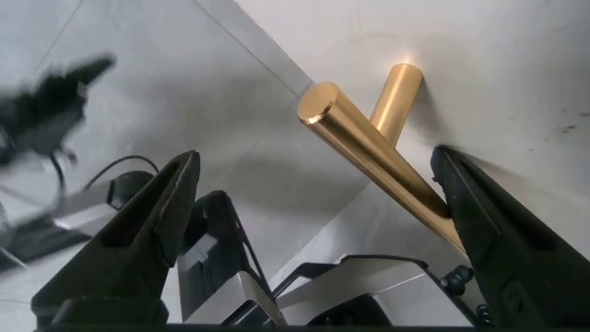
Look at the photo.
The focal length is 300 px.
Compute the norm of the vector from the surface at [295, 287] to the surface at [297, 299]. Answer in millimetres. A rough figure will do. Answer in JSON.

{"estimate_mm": 36}

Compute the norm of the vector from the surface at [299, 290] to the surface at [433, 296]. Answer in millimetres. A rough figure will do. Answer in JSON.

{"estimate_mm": 319}

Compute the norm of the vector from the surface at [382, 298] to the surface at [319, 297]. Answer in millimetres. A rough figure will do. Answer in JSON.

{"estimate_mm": 150}

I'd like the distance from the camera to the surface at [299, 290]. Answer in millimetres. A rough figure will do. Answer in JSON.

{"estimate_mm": 777}

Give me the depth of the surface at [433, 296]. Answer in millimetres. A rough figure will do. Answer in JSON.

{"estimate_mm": 656}

